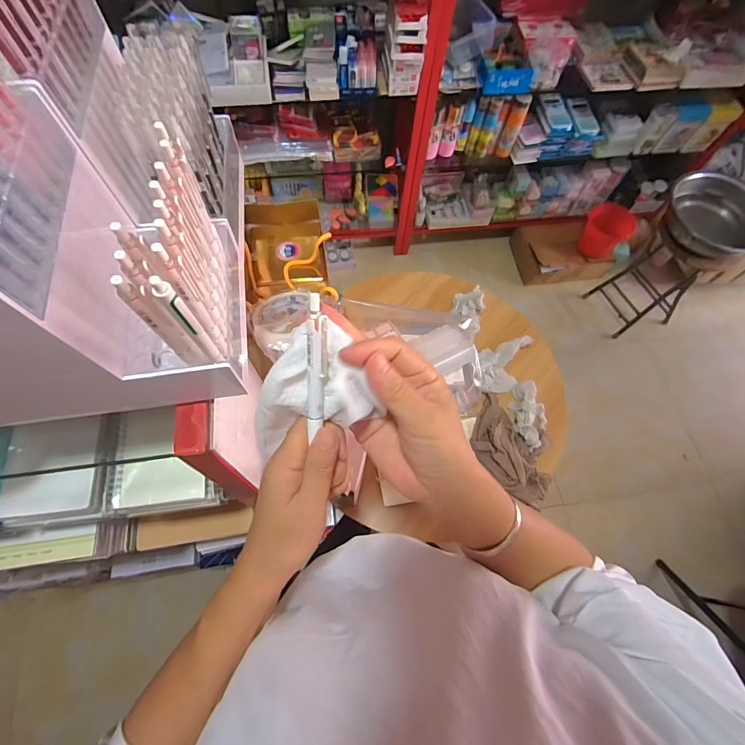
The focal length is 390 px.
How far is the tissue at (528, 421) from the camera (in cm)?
76.5
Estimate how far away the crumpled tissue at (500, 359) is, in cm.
81.4
